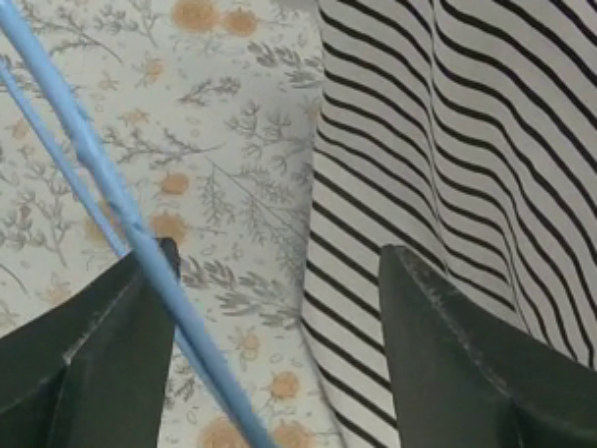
Operator: In this picture, how far from the camera is the spot at pixel (134, 34) (millimeters)? Reply in plain English.
Robot: The spot at pixel (134, 34) sits about 643 mm away.
Operator: Say the depth of the spot at pixel (205, 447). Use millimeters. Reply in plain English.
Robot: About 525 mm.
Operator: The spot at pixel (220, 425) vs the spot at pixel (108, 69): is the first one nearer the camera? Reply YES or NO.
Robot: YES
